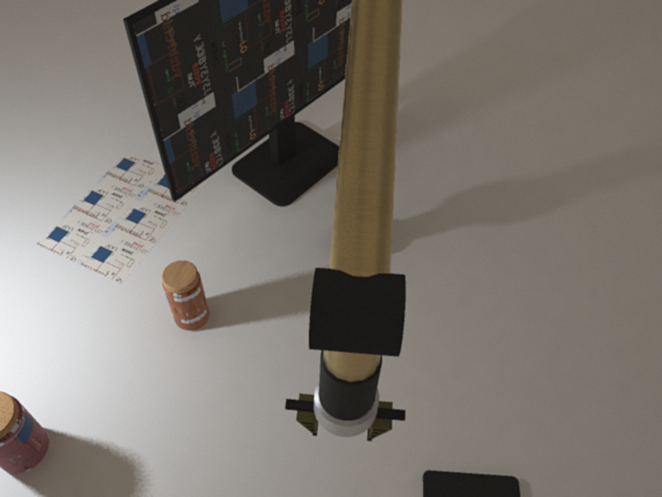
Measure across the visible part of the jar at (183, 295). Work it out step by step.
True size ≈ 6.0 cm
Opposite edges: (168, 301), (203, 289)
Apparent size = √((203 − 168)² + (301 − 289)²) = 37 px
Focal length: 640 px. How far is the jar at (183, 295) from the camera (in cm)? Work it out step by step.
Distance from the camera = focal length × true size ÷ apparent size = 640 × 6.0 ÷ 37 = 103.8 cm
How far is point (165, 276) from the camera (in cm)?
106.1
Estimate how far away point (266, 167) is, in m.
1.393
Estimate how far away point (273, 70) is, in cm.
118.1
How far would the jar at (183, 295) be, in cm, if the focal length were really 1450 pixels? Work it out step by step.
Distance from the camera = focal length × true size ÷ apparent size = 1450 × 6.0 ÷ 37 = 235.1 cm
